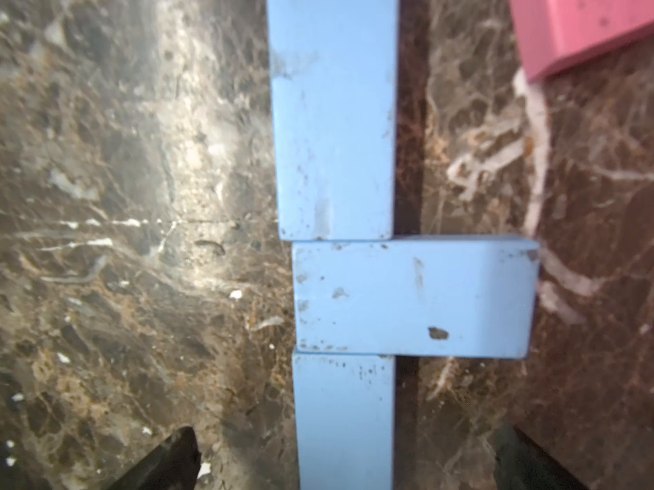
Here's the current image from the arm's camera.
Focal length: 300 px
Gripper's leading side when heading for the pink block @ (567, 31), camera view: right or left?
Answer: right
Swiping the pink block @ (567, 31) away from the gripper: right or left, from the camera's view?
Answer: right
